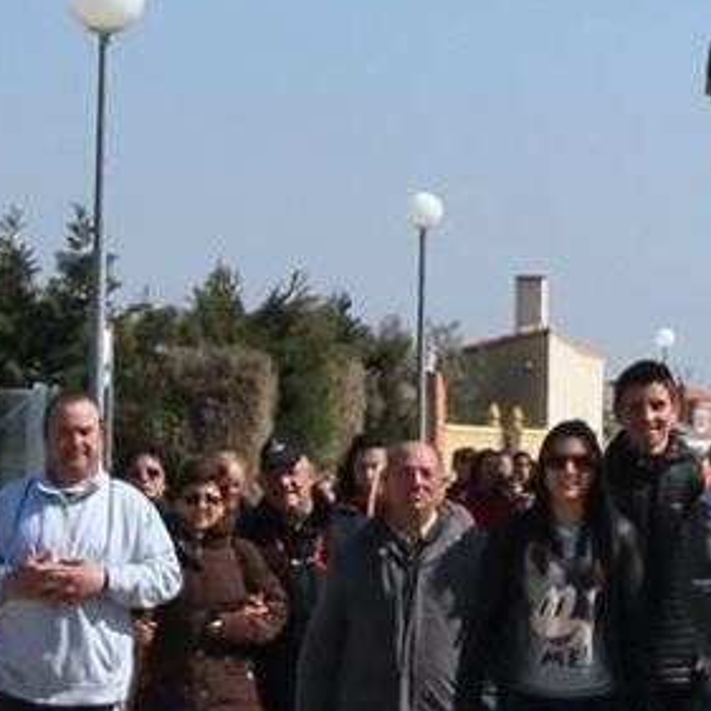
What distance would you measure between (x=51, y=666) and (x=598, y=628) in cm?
184

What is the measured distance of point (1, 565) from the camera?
983cm

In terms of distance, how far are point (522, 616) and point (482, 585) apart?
16cm

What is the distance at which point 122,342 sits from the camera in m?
39.2

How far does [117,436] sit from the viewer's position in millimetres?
37028

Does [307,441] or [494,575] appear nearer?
[494,575]

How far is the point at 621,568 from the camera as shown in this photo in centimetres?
939

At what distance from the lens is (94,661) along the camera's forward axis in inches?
386

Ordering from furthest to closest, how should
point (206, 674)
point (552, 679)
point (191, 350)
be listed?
point (191, 350), point (206, 674), point (552, 679)

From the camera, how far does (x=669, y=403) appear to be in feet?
32.6

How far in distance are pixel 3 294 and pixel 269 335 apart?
6.71 metres

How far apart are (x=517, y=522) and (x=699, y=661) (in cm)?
74

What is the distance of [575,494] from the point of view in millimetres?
9438

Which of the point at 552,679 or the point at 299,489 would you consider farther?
the point at 299,489

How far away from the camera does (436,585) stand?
9.69 m

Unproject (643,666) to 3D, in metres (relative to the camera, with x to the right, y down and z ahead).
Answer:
(0.92, 0.99, 9.34)

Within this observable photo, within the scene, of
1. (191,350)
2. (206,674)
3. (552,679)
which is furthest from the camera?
(191,350)

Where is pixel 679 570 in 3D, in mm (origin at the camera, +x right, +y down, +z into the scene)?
(1053, 700, 9524)

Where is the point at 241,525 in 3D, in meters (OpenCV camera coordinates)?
(-0.45, 0.68, 11.75)

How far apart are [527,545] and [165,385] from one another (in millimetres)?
28064

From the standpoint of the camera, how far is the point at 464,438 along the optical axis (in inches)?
2051

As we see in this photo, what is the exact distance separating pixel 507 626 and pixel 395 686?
450 millimetres

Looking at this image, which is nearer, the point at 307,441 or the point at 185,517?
the point at 185,517
